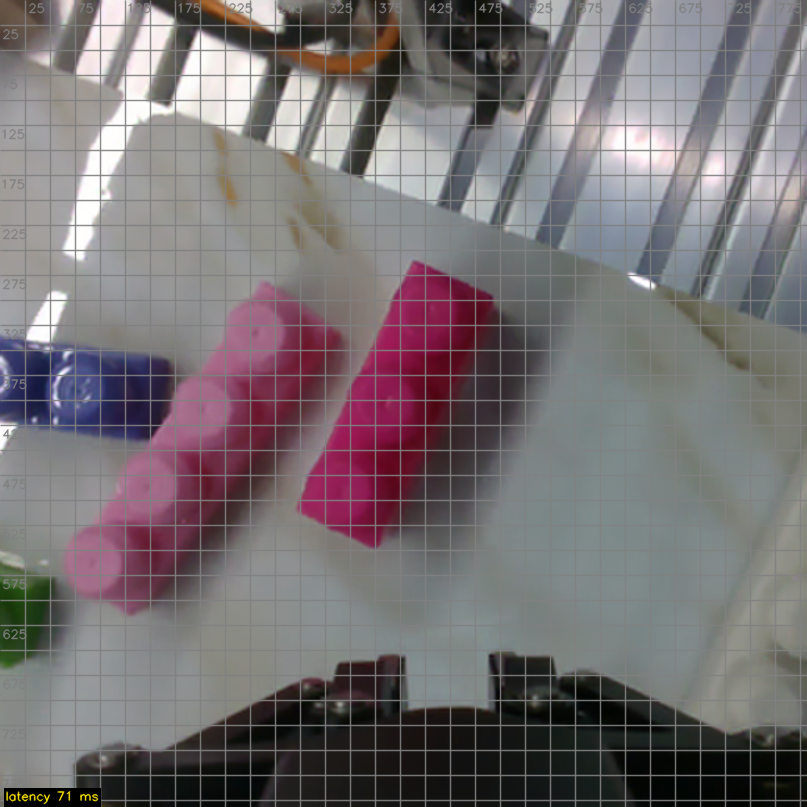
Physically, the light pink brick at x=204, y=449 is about 121 mm in length.
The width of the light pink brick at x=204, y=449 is 34 mm.
